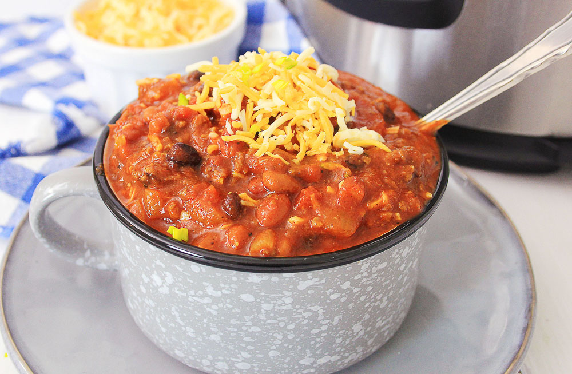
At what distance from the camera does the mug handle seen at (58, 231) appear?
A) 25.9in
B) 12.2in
B
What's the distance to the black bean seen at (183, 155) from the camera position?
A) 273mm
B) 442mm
A
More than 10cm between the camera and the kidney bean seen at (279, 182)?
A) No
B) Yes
B
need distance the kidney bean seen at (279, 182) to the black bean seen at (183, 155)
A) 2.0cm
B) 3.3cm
B
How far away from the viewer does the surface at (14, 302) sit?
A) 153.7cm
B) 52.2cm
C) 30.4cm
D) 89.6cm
C
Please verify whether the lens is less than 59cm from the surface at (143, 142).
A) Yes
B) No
A
